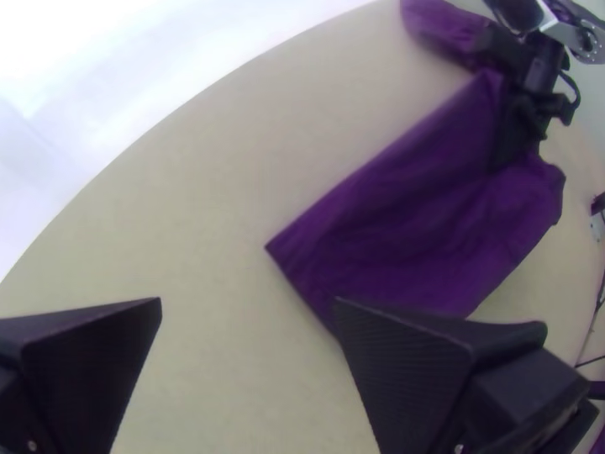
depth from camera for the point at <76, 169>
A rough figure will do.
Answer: 16in.
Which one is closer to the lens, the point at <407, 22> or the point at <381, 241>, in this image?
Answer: The point at <381, 241>.
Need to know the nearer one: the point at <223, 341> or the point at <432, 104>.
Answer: The point at <223, 341>.
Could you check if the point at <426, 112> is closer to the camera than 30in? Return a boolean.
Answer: True
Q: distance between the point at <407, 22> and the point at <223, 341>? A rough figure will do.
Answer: 25in.
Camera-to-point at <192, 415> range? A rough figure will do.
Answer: 10in.
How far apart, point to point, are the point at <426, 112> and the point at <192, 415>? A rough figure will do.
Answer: 20in.
